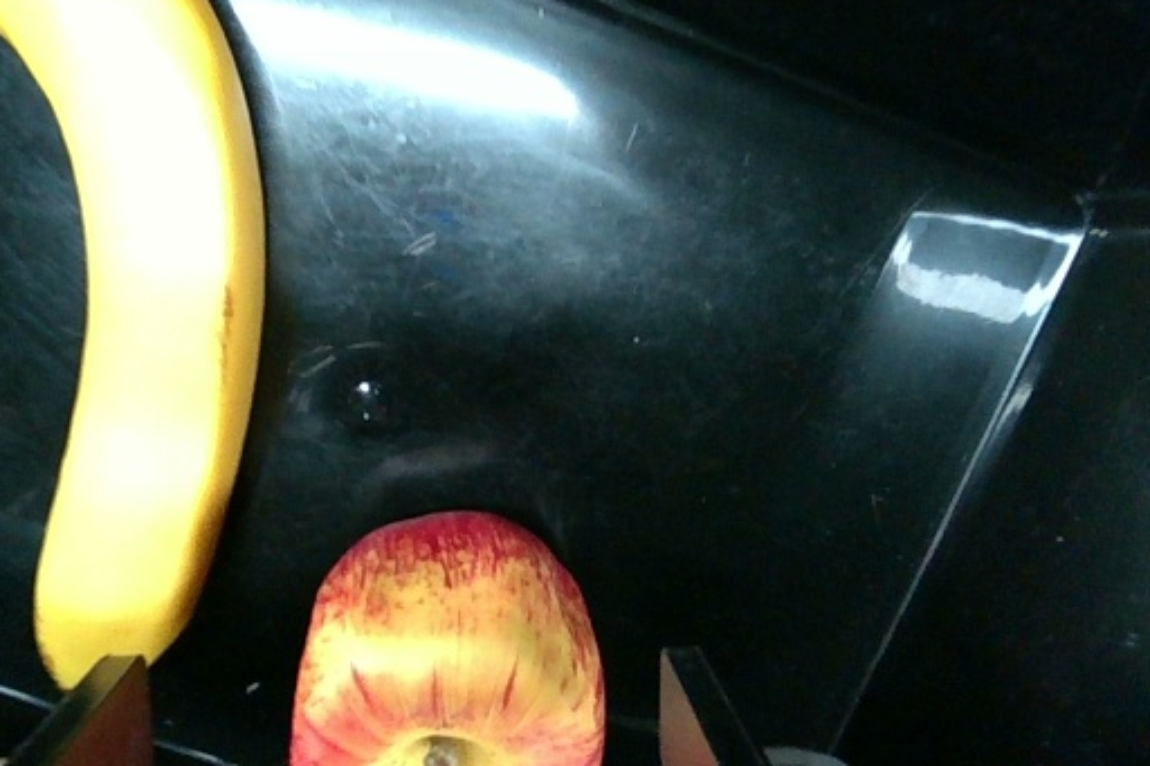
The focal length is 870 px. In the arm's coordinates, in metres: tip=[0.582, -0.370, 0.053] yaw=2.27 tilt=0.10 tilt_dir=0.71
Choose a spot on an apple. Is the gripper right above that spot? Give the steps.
Apple: pixel (445, 753)
Going straight down, the gripper lands at: (410, 671)
Gap right in the picture: about 0.006 m
Gap up in the picture: about -0.016 m
Picture right, in the arm's axes = (cos(yaw), sin(yaw)) = (cos(2.27), sin(2.27)) = (-0.644, 0.765)
Picture up, in the arm's axes = (-sin(yaw), cos(yaw)) = (-0.765, -0.644)
Move = gap right * picture right + gap up * picture up = 0.006 * (-0.644, 0.765) + (-0.016) * (-0.765, -0.644) = (0.008, 0.015) m
Target = tip + move = (0.582, -0.370) + (0.008, 0.015) = (0.590, -0.355) m
Distance to move = sqrt(0.008^2 + 0.015^2) = 0.017 m
Lined up (within 0.02 m)? 0.017 < 0.02, so yes
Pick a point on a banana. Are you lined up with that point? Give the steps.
Banana: pixel (111, 23)
Going straight down, the gripper lands at: (410, 671)
Gap right in the picture: about -0.056 m
Gap up in the picture: about 0.123 m
Picture right, in the arm's axes = (cos(yaw), sin(yaw)) = (cos(2.27), sin(2.27)) = (-0.644, 0.765)
Picture up, in the arm's axes = (-sin(yaw), cos(yaw)) = (-0.765, -0.644)
Move = gap right * picture right + gap up * picture up = -0.056 * (-0.644, 0.765) + 0.123 * (-0.765, -0.644) = (-0.058, -0.122) m
Target = tip + move = (0.582, -0.370) + (-0.058, -0.122) = (0.524, -0.492) m
Distance to move = sqrt((-0.058)^2 + (-0.122)^2) = 0.135 m
Lined up (within 0.02 m)? 0.135 >= 0.02, so no
